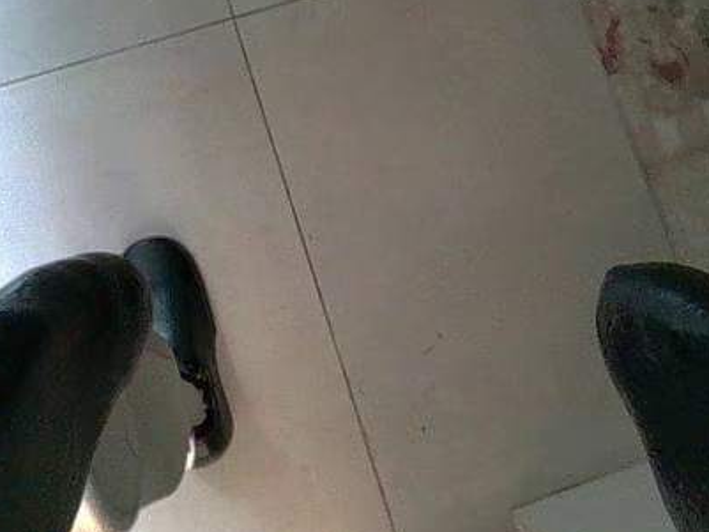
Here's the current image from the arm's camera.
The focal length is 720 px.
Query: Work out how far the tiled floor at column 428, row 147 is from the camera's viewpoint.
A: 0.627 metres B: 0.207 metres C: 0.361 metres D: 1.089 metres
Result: A
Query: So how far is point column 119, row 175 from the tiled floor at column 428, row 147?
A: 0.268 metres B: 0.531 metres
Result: A
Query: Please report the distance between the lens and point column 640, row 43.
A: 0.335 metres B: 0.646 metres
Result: B
